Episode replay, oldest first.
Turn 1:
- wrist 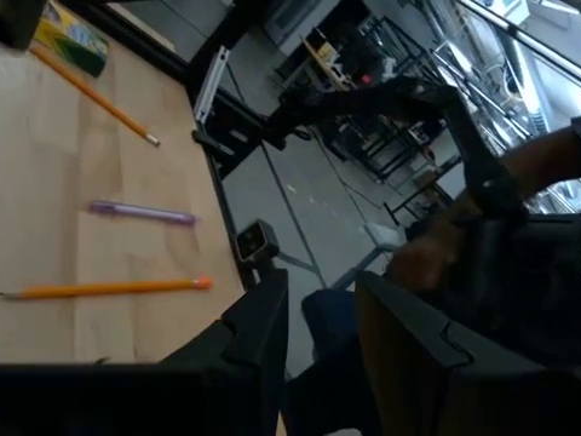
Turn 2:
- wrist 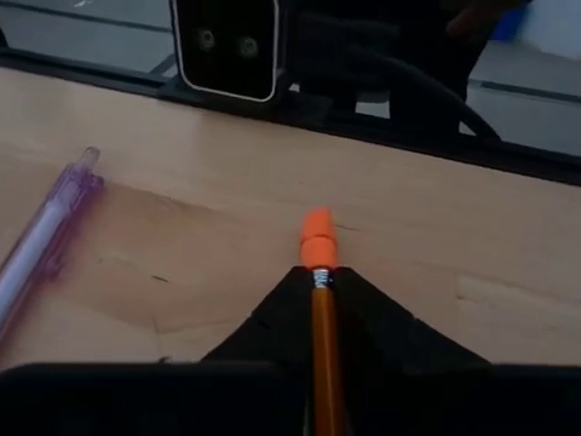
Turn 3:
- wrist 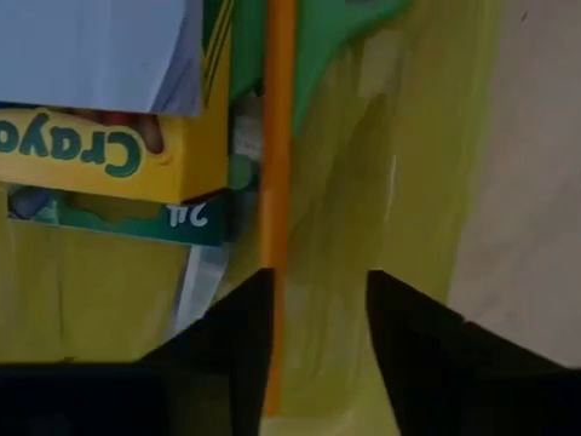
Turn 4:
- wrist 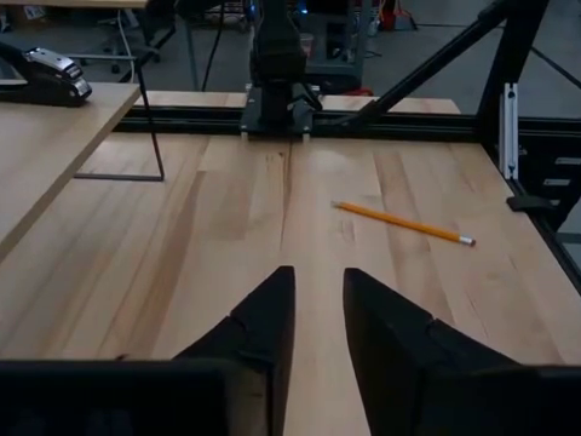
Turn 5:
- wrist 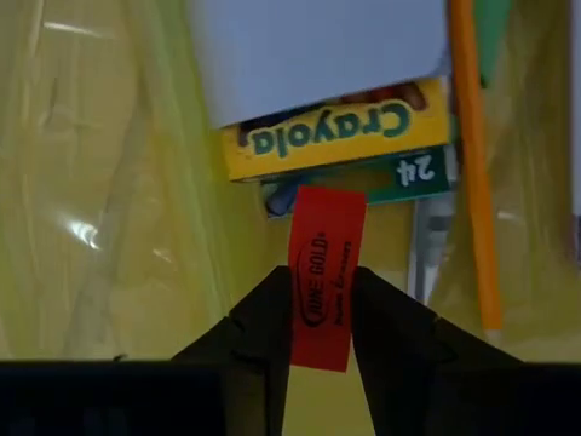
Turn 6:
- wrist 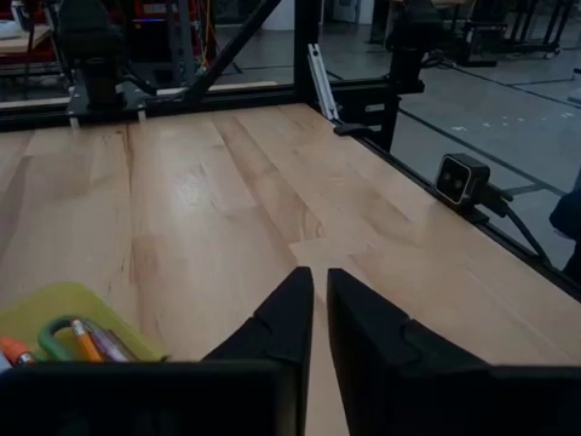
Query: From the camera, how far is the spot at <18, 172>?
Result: Roughly 20.3 inches
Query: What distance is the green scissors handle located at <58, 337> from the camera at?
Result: Roughly 10.5 inches
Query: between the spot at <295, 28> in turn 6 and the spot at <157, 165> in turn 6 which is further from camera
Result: The spot at <295, 28> in turn 6
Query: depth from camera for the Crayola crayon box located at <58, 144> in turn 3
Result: Roughly 3.6 inches
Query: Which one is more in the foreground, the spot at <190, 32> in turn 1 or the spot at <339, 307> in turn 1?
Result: The spot at <339, 307> in turn 1
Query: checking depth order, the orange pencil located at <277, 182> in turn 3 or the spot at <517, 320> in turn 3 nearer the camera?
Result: The orange pencil located at <277, 182> in turn 3
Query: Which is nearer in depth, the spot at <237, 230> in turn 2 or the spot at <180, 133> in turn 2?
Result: The spot at <237, 230> in turn 2
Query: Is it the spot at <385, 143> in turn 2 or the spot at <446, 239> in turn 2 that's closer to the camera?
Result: The spot at <446, 239> in turn 2
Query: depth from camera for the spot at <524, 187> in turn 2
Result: Roughly 5.0 inches
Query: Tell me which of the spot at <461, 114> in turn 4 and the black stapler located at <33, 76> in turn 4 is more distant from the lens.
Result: The spot at <461, 114> in turn 4
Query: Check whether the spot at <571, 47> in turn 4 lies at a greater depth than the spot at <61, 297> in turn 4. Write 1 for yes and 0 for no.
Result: 1
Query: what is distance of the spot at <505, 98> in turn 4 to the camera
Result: Roughly 25.3 inches
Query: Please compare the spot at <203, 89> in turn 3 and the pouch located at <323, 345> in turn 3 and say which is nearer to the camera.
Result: The spot at <203, 89> in turn 3
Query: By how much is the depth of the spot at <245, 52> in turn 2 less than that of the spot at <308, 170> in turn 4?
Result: 18.9 inches
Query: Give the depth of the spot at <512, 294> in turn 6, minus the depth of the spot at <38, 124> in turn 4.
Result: -3.7 inches
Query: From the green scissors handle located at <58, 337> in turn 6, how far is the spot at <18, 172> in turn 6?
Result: Roughly 13.8 inches
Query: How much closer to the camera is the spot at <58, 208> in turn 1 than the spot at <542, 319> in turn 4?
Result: 2.6 inches
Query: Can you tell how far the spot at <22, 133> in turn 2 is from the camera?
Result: Roughly 5.4 inches
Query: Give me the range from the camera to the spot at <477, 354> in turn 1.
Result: Roughly 2.4 inches
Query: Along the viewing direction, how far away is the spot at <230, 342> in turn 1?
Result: Roughly 2.5 inches
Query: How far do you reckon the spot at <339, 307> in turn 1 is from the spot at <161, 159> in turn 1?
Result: Roughly 39.3 inches
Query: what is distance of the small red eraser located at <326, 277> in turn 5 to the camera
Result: Roughly 4.1 inches
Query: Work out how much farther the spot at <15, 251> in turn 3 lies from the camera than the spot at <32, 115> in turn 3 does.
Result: Roughly 1.5 inches
